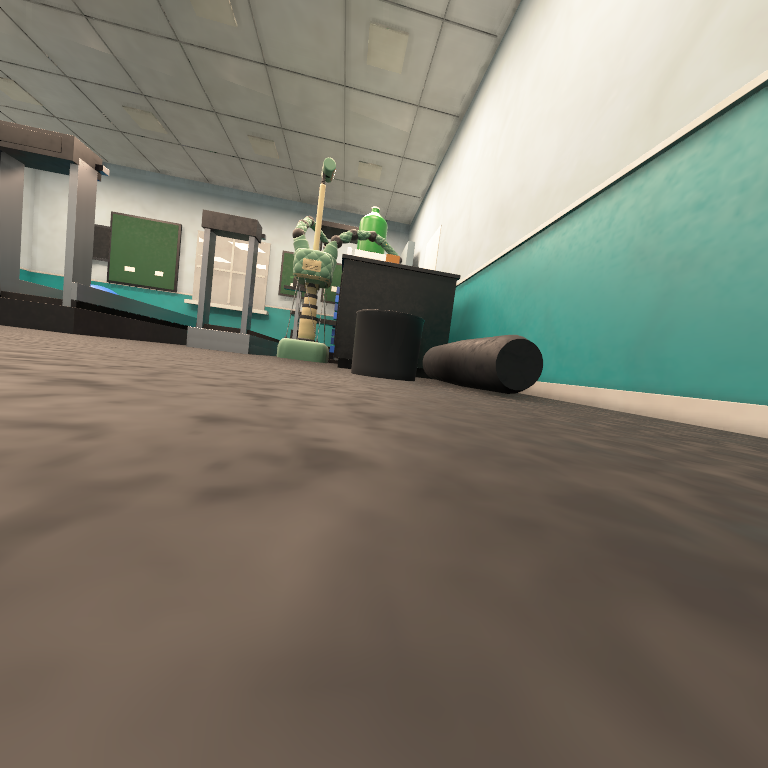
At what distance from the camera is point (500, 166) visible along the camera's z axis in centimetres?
231.2

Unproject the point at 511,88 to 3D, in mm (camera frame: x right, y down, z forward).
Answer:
(1017, -2356, 2280)

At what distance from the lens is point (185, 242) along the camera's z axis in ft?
18.003

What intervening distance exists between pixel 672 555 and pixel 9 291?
13.363 ft

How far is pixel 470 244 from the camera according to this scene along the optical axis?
8.977 feet

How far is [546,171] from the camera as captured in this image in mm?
1719

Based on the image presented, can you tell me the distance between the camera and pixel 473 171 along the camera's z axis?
287.5 cm

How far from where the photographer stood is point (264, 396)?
37.3cm

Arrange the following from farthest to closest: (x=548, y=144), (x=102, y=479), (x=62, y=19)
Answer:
(x=62, y=19) → (x=548, y=144) → (x=102, y=479)

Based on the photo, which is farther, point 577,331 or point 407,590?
point 577,331

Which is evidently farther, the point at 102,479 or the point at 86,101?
the point at 86,101

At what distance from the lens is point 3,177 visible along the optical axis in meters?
2.275

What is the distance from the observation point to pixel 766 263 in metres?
0.744

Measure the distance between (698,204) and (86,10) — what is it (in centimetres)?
525.5

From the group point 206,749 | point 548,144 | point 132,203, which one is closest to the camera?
point 206,749

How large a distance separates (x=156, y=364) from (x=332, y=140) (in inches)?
187.49

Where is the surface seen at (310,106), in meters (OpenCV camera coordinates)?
(-0.901, -3.403, 3.506)

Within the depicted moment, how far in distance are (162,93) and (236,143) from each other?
908 millimetres

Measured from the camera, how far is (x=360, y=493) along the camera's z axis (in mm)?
130

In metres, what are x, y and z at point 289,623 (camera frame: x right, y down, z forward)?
(-0.021, 0.053, 0.063)

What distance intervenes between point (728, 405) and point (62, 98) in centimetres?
726.1

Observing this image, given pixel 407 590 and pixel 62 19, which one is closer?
pixel 407 590

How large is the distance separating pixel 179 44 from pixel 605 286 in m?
4.685
